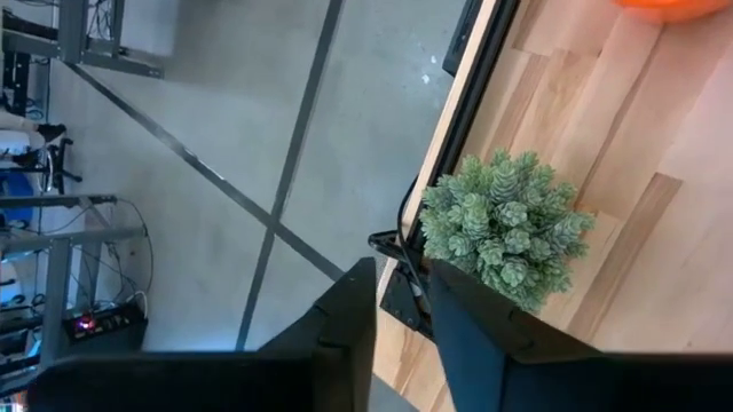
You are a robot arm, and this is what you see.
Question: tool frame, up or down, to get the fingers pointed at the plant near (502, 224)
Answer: down

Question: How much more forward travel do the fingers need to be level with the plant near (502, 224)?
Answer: 0.185 m

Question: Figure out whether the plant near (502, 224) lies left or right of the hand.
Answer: right

